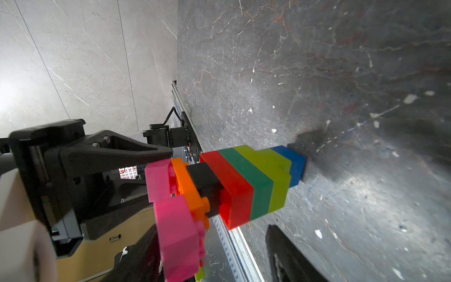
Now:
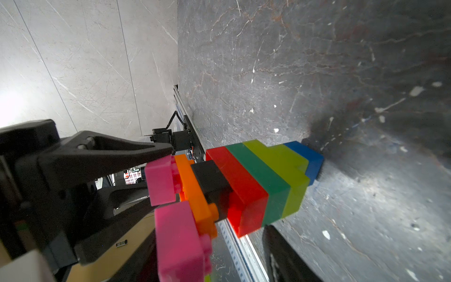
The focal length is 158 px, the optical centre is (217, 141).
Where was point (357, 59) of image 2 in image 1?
[355, 64]
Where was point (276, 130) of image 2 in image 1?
[274, 130]
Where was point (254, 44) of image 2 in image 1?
[254, 43]
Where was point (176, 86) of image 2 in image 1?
[174, 82]
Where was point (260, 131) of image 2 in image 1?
[257, 131]
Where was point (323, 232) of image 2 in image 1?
[316, 231]
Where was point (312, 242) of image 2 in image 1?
[305, 240]
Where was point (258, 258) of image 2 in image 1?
[252, 255]
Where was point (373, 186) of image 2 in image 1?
[365, 188]
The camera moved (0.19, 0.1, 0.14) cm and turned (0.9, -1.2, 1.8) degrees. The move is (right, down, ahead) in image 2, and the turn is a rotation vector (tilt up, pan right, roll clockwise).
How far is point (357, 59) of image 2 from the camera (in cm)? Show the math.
Same point in image 1: (355, 64)
Lens distortion: small, but non-square pixels can throw off triangulation
Depth: about 11.7 cm
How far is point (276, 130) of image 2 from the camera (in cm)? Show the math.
Same point in image 1: (274, 130)
Lens distortion: small
Corrected for the turn = (274, 130) rotated by (-0.9, 1.2, -1.8) degrees = (277, 131)
Parallax in x = 277 - 276 = 1 px, too small to triangulate
Depth: about 20.0 cm
